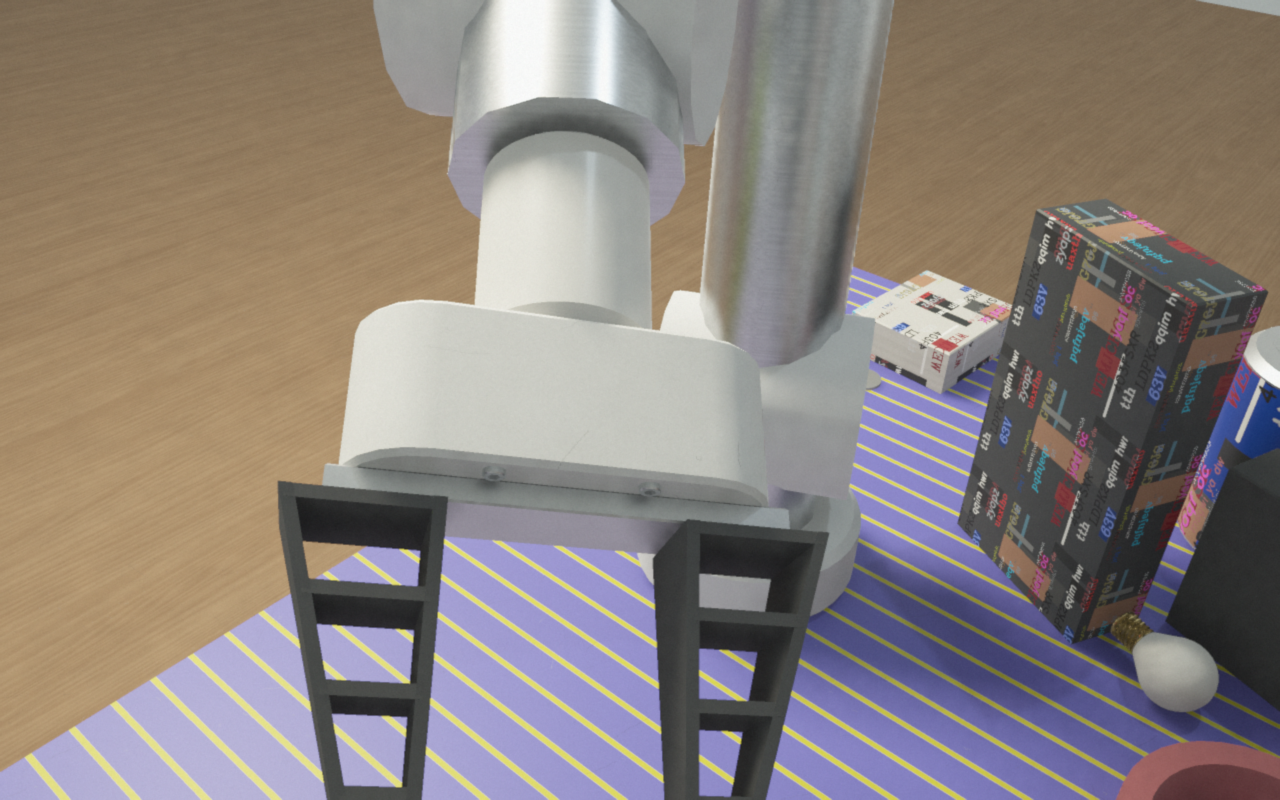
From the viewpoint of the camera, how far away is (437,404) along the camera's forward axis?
0.744 ft

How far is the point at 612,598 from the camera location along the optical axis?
513mm

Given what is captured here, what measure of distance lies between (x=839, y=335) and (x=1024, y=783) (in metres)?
0.193

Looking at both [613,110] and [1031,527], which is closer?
[613,110]

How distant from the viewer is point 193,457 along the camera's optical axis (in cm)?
175.7

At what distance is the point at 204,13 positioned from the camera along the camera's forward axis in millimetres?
3859

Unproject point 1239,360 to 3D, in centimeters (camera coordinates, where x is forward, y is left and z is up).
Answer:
(42.6, -23.4, 1.5)

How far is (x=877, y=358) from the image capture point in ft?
2.263

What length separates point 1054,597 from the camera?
0.501 meters

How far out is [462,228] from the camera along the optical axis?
2483 mm

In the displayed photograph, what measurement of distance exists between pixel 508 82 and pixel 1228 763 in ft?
1.202

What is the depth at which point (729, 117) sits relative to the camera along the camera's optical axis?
0.420 m

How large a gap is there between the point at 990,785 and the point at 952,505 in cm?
17.6

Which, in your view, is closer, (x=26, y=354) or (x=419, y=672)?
(x=419, y=672)

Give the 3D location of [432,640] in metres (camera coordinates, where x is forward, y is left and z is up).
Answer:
(0.215, 0.041, -0.047)

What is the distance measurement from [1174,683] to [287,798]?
35.9 cm

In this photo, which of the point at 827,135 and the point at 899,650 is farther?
the point at 899,650
